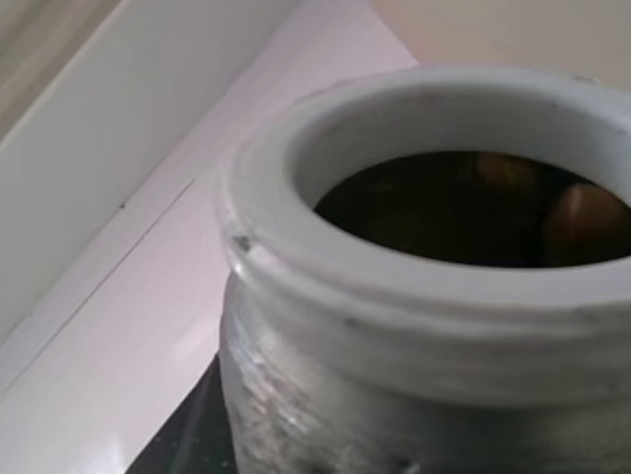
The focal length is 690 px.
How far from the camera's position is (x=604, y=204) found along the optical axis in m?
0.062

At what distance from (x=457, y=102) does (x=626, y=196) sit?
0.058ft

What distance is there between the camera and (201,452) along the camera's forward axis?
0.065 metres

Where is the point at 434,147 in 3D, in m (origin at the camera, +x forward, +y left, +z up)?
(0.065, -0.011, 0.008)

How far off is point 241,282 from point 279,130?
14mm

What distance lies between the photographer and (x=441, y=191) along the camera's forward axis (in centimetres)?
6.7

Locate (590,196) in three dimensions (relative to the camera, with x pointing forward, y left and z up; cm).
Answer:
(6.2, -2.6, 0.4)

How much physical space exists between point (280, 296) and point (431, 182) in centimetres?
2.2

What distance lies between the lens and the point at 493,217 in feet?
0.221

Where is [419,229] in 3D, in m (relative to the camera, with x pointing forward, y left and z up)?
(0.069, -0.011, 0.001)

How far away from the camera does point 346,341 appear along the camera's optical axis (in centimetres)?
5.0

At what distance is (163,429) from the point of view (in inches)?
2.75

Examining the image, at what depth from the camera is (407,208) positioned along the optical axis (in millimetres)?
68

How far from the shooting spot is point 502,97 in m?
0.062

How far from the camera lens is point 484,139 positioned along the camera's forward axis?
0.064 metres

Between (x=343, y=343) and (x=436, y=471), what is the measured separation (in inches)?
0.48
